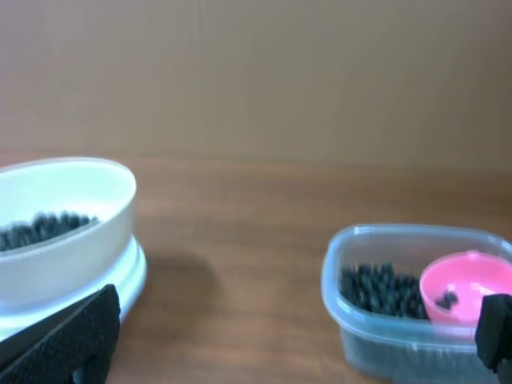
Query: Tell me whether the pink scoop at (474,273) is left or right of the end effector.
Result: right
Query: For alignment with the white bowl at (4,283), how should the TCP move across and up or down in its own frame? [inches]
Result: left: 8.1 inches / down: 4.2 inches
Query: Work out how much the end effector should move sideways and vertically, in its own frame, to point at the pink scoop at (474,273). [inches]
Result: right: 5.5 inches / down: 5.3 inches
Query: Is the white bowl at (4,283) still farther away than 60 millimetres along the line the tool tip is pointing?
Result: yep
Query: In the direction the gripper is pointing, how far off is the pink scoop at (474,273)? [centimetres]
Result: ~17.9 centimetres
